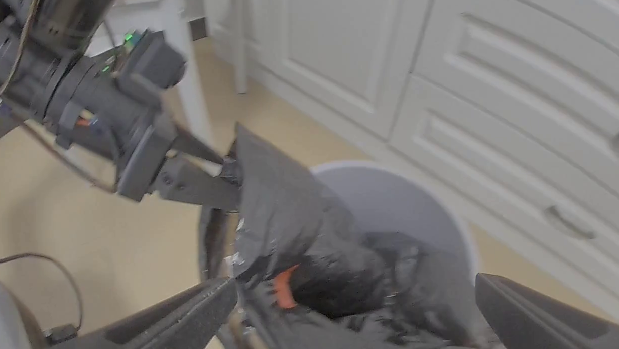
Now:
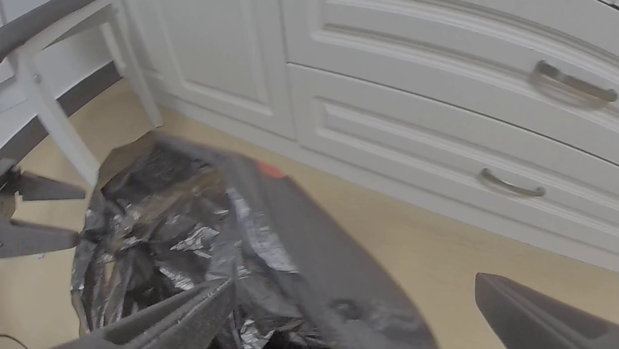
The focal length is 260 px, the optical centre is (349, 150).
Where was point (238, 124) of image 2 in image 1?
[330, 113]
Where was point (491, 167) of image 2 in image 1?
[558, 205]
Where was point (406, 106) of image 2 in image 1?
[506, 138]
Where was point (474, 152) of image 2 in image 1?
[548, 189]
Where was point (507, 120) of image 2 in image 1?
[584, 170]
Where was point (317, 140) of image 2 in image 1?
[409, 146]
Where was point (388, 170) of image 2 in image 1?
[466, 188]
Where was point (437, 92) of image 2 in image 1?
[536, 133]
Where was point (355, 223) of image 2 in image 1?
hidden
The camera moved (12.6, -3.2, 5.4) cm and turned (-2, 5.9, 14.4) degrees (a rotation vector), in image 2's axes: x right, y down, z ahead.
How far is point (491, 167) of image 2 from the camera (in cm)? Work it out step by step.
Same point in image 1: (558, 205)
Lens distortion: too large to triangulate
Depth by eye ≈ 37.2 cm
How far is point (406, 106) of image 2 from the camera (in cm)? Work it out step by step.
Same point in image 1: (506, 138)
Lens distortion: too large to triangulate
Depth by eye ≈ 37.0 cm
